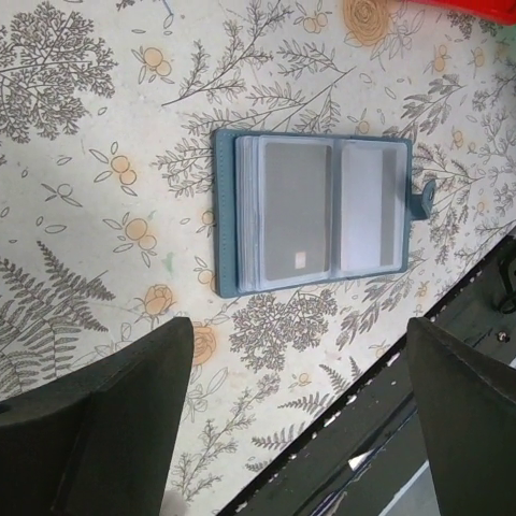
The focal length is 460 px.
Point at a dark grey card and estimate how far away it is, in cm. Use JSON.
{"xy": [298, 161], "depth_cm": 29.3}
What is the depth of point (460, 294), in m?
0.418
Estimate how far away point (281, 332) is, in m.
0.326
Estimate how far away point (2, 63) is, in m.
0.217
